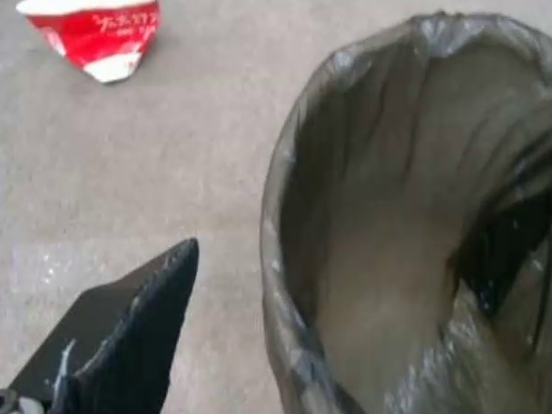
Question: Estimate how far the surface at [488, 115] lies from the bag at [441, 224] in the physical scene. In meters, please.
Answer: Approximately 0.086 m.

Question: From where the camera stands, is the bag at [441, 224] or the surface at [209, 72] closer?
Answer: Should be the bag at [441, 224].

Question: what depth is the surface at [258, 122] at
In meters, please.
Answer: About 0.590 m.

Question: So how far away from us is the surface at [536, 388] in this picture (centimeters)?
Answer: 33.1 cm.

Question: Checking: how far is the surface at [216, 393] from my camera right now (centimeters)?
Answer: Somewhere near 43.1 cm.

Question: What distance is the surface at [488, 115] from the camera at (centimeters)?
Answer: Its depth is about 30.1 cm.

